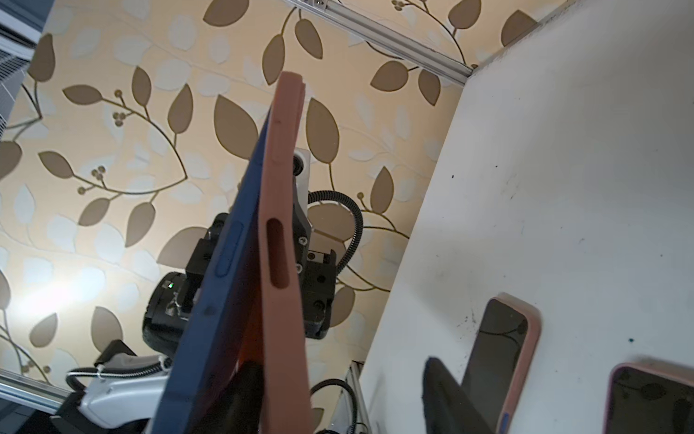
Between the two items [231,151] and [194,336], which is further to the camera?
[231,151]

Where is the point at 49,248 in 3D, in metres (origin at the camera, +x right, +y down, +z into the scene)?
(-0.687, 0.066, 0.712)

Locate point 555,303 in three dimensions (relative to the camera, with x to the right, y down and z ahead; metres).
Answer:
(0.195, 0.075, 0.301)

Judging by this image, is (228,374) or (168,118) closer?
(228,374)

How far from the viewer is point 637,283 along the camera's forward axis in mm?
239

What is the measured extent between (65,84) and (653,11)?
40.41 inches

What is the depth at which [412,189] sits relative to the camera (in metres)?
0.800

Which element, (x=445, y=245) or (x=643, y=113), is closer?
(x=643, y=113)

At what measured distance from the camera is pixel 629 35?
1.046 feet

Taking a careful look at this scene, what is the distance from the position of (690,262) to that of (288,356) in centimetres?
27.6

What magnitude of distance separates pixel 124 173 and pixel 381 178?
2.017 feet

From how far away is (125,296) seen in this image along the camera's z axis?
740 millimetres

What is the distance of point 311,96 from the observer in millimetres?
755

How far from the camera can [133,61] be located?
0.701 m

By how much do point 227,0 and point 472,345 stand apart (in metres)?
0.834

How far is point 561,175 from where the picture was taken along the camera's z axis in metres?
0.346

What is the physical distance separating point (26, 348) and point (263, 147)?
98.5cm

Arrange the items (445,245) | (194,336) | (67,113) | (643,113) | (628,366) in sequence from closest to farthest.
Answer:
(194,336), (628,366), (643,113), (445,245), (67,113)

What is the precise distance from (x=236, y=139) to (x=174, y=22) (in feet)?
0.963

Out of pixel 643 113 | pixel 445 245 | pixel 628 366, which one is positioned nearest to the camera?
pixel 628 366

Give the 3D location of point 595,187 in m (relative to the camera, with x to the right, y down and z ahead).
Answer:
(0.235, -0.027, 0.299)

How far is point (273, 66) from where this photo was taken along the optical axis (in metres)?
0.740

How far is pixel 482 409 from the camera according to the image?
0.334m
